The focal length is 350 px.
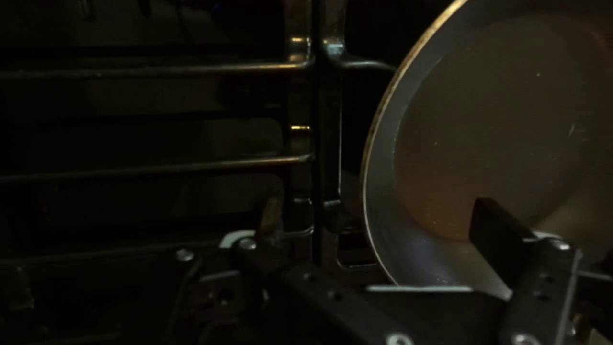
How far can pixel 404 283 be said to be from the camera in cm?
20.1

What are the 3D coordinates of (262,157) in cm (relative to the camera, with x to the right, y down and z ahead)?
(-2.5, -0.9, 19.3)

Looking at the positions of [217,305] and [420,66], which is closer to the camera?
[217,305]

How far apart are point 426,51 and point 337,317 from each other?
13.5cm

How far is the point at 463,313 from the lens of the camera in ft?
0.286

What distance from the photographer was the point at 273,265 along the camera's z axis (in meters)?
0.100

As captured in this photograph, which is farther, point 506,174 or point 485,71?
point 506,174

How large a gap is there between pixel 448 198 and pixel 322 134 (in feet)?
0.289

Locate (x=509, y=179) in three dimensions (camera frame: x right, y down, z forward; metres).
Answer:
(0.126, 0.003, 0.220)

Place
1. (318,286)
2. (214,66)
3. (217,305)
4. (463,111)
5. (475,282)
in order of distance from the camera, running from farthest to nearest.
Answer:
(475,282) → (463,111) → (214,66) → (217,305) → (318,286)

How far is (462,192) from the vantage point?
21.9cm

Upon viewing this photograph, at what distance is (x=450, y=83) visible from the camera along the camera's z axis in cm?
18.5

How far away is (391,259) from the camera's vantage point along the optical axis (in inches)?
7.75

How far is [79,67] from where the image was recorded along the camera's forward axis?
0.515 ft

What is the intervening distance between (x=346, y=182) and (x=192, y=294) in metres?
0.153

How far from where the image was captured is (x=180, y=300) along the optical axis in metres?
0.089

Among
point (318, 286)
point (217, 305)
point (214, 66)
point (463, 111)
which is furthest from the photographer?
point (463, 111)

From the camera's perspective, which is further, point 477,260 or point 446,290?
point 477,260

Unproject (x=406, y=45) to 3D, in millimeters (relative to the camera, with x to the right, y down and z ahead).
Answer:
(57, -75, 205)

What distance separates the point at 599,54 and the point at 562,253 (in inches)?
5.71

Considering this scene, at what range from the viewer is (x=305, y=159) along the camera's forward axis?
0.197m

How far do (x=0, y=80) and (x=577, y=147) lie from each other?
1.008 feet

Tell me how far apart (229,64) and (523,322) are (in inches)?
5.98
